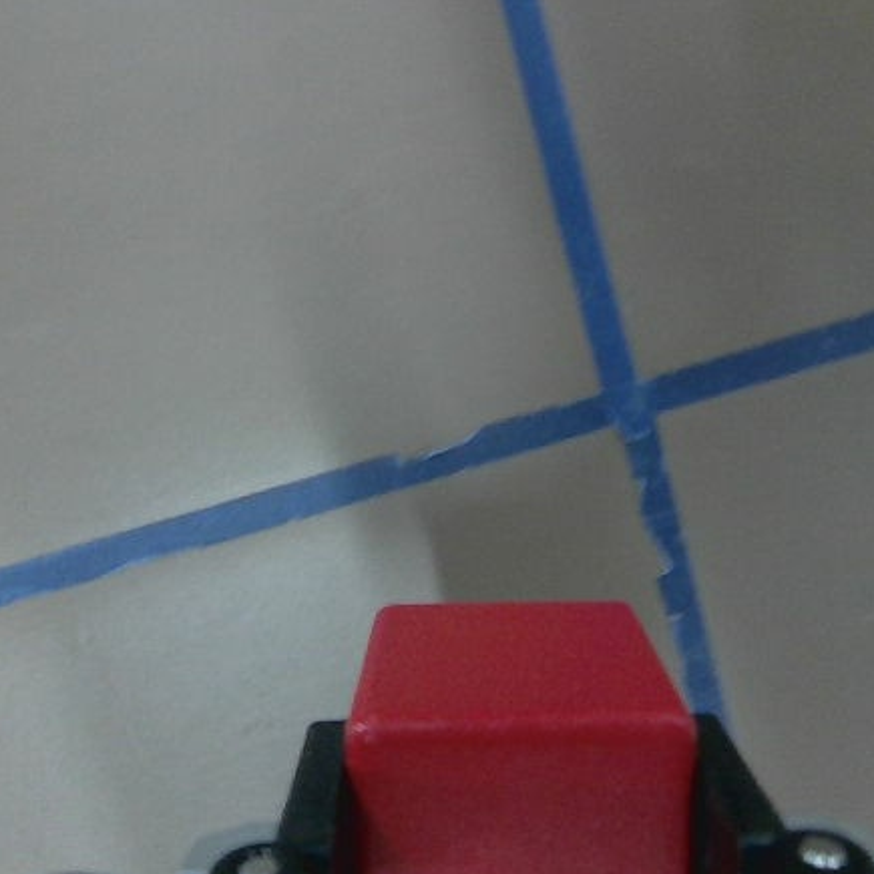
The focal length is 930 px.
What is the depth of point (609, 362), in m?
0.250
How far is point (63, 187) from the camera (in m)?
0.247
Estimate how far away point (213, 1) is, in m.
0.246
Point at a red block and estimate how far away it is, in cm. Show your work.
Position in the image: (523, 732)
Edge pixels: (346, 757), (694, 757)
Apparent size = 694 − 346 = 348 px
Real size ≈ 4.9 cm
Distance from the camera = focal length × real size / apparent size = 930 × 4.9 / 348 = 13.1 cm
